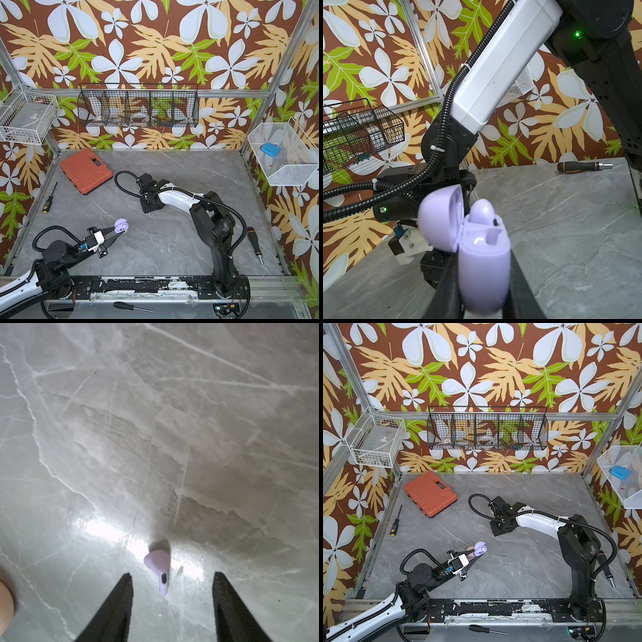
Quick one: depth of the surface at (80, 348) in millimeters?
about 111 millimeters
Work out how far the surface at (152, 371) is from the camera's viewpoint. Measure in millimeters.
about 106 millimeters
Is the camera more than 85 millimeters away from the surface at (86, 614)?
yes
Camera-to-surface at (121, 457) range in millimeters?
about 118 millimeters
